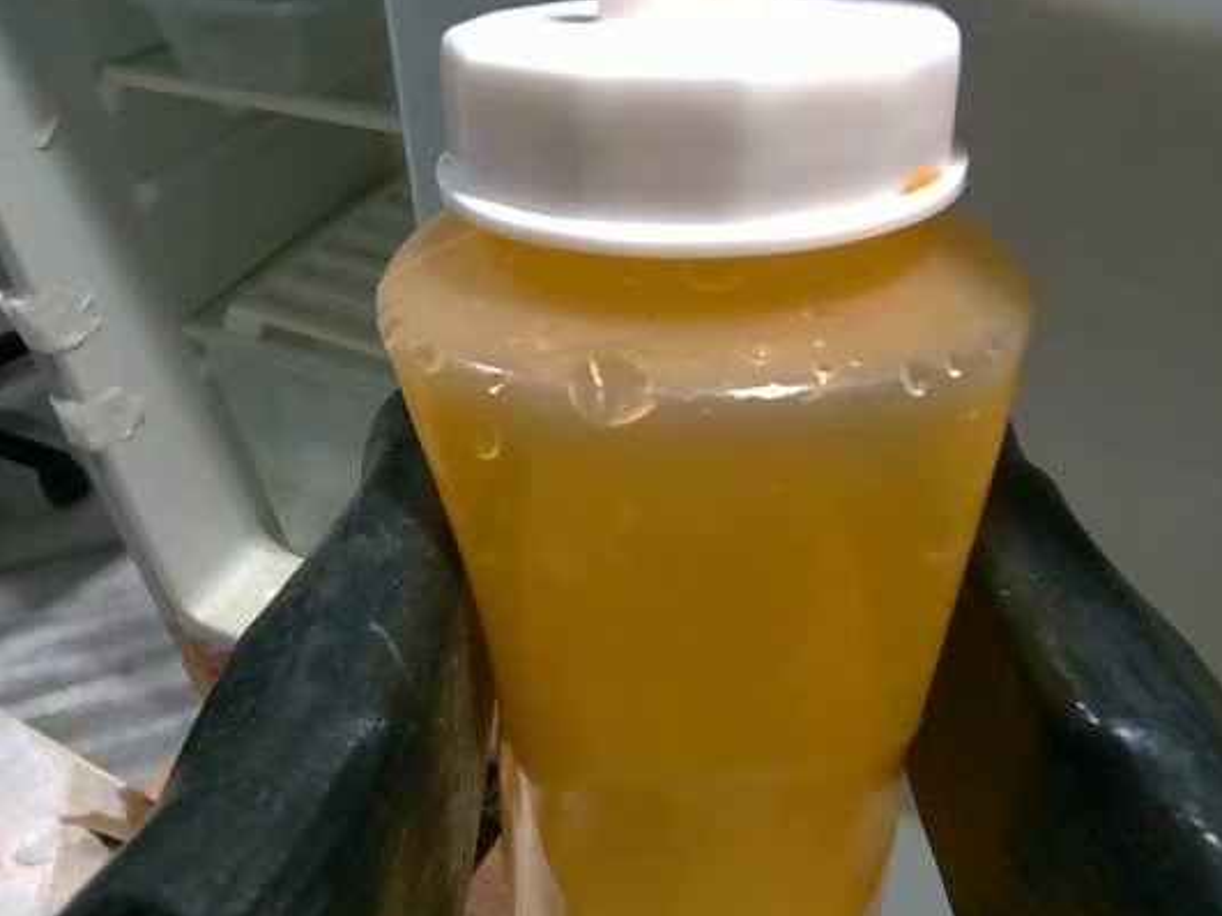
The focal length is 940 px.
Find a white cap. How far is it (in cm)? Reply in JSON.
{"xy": [666, 116], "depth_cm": 5.4}
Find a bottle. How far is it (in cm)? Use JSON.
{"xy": [703, 341], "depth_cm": 5.6}
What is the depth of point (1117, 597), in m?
0.060
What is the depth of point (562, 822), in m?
0.075
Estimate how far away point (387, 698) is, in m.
0.055
